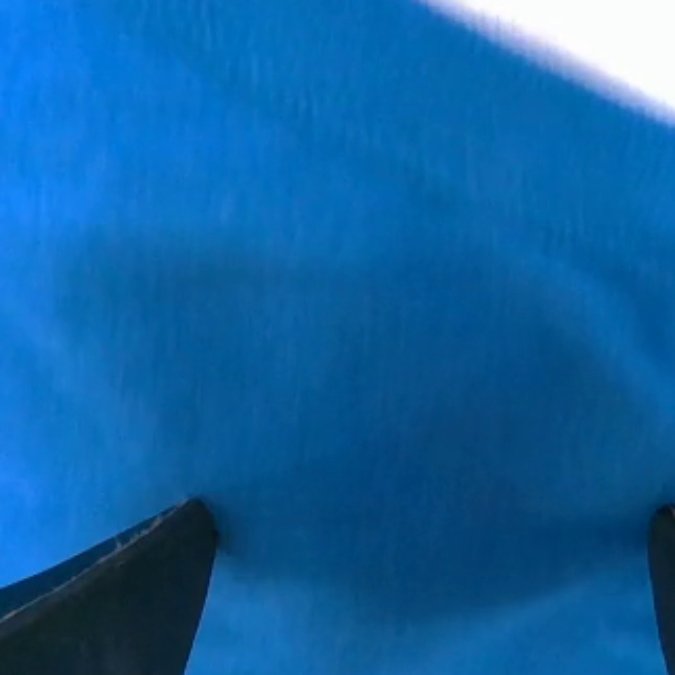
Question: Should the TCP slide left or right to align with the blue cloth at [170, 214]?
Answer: For the blue cloth at [170, 214], it's left.

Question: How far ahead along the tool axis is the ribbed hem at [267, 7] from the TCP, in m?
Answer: Roughly 0.041 meters ahead of the tips.

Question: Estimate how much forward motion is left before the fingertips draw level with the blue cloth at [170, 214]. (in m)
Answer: Around 0.029 meters to go.

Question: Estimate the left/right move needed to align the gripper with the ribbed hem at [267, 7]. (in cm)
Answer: Should be 2.2 centimeters to the left.

